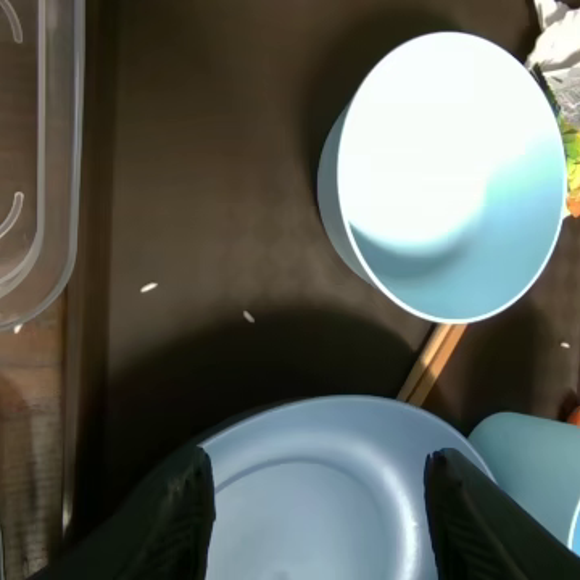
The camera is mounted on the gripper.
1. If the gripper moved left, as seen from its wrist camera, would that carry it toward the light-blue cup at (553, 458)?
No
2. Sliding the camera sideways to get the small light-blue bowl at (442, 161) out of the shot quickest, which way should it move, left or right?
Left
